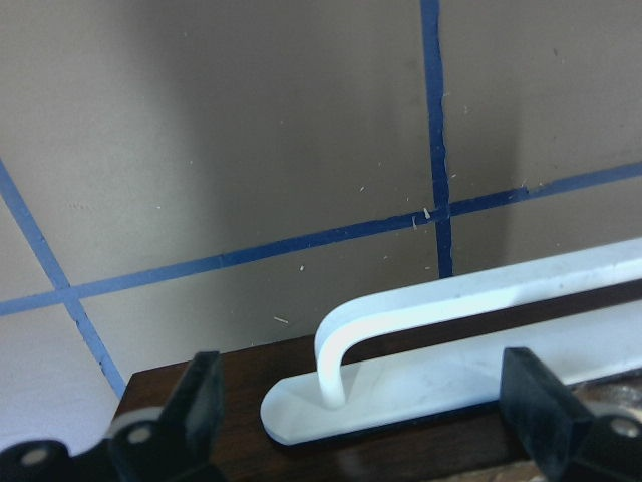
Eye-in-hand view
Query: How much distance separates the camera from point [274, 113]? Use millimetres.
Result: Approximately 254 mm.
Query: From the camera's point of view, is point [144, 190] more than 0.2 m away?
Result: yes
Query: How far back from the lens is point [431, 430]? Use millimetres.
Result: About 153 mm from the camera.
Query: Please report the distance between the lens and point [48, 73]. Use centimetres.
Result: Roughly 23.3 cm.
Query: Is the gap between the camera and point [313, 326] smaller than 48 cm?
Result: yes
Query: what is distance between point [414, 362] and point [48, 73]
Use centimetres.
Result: 22.2 cm
